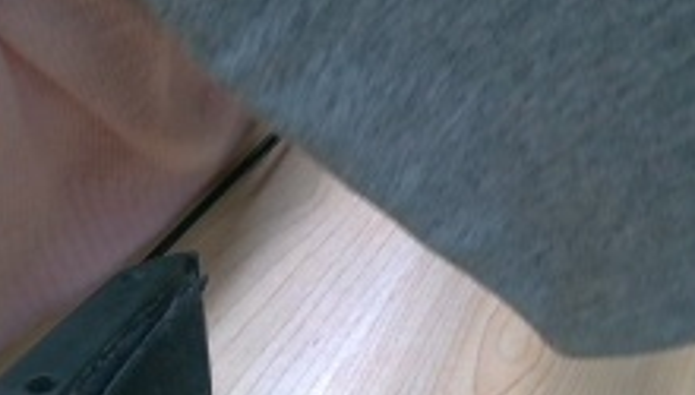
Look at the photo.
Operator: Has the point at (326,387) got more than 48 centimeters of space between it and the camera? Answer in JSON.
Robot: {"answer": false}
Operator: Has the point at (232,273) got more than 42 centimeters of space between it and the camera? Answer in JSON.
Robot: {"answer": false}
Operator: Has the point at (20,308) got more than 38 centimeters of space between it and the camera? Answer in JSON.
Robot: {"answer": false}
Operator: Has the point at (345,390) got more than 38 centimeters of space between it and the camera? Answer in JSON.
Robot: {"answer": false}
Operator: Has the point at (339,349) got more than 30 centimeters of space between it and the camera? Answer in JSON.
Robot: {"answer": false}
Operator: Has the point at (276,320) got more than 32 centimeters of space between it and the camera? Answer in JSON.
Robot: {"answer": false}
